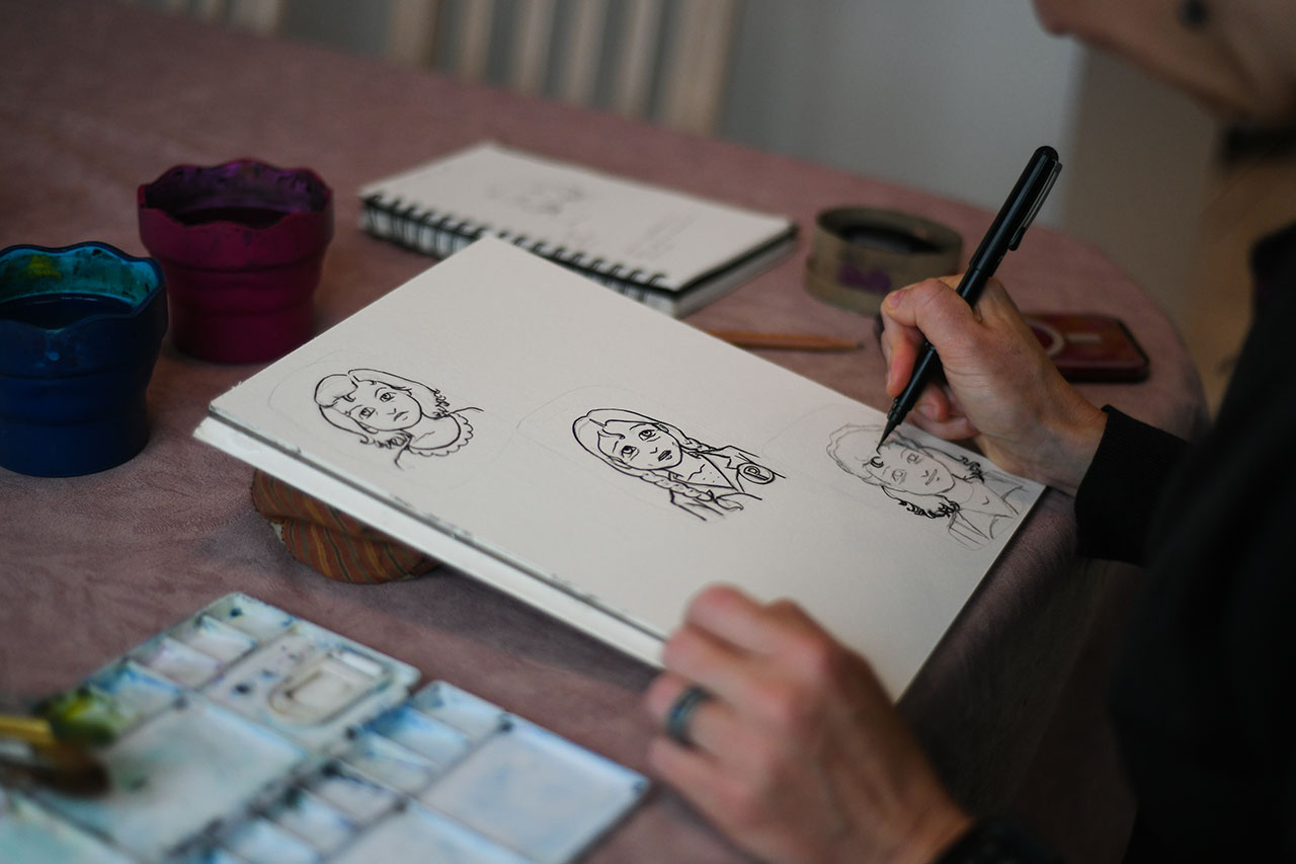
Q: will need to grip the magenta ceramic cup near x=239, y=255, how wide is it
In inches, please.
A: About 3 in.
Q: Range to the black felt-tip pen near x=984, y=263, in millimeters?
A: About 711 mm.
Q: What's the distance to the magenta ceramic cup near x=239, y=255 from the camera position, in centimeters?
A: About 71 cm.
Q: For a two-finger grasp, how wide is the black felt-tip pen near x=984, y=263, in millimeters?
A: About 10 mm.
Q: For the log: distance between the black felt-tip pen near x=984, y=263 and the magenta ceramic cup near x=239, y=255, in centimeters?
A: About 30 cm.
